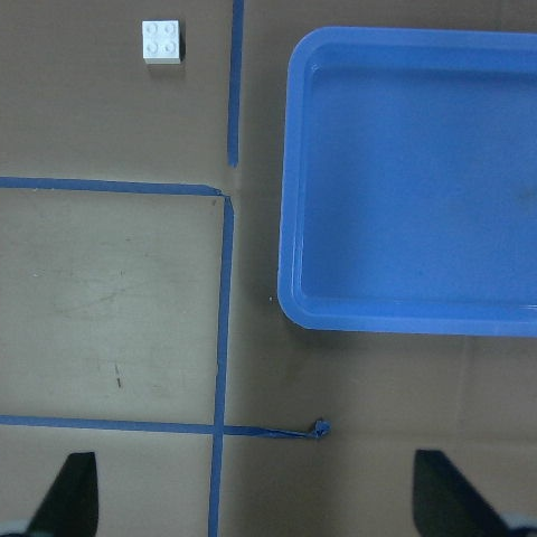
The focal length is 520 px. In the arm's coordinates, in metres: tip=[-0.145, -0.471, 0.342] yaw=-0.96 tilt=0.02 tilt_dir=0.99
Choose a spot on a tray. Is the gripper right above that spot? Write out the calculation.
Tray: at (426, 178)
Going straight down, the gripper lands at: (236, 296)
Offset right in the picture ≈ 0.182 m
Offset up in the picture ≈ 0.110 m
Picture right, in the arm's axes = (cos(yaw), sin(yaw)) = (cos(-0.96), sin(-0.96)) = (0.574, -0.819)
Picture up, in the arm's axes = (-sin(yaw), cos(yaw)) = (0.819, 0.574)
Move = offset right · picture right + offset up · picture up = 0.182 · (0.574, -0.819) + 0.110 · (0.819, 0.574) = (0.195, -0.086) m
Target = tip + move = (-0.145, -0.471) + (0.195, -0.086) = (0.050, -0.557) m
Distance to move = √(0.195² + (-0.086)²) = 0.213 m
Lined up (within 0.02 m)? 0.213 ≥ 0.02, so no
